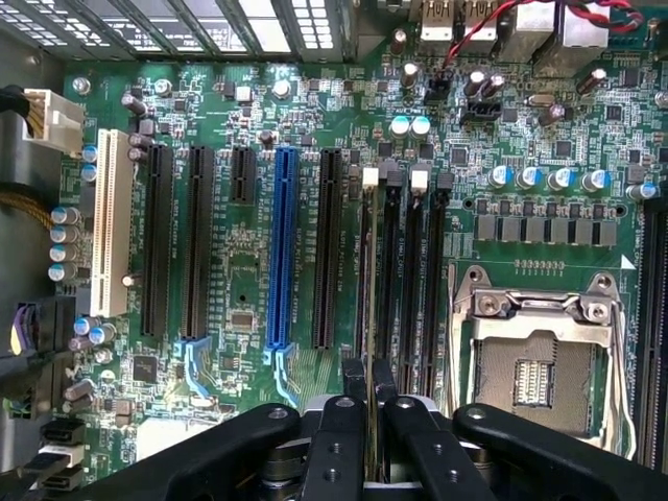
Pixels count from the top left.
Estimate depth: the square metal processor socket @ [538, 366]. (Unit: mm)
182
Which is closer to where the photo was taken from, the point at [64, 122] or the point at [534, 16]?
point at [534, 16]
From the camera, how far is the point at [95, 182]? (Unit: mm)
197
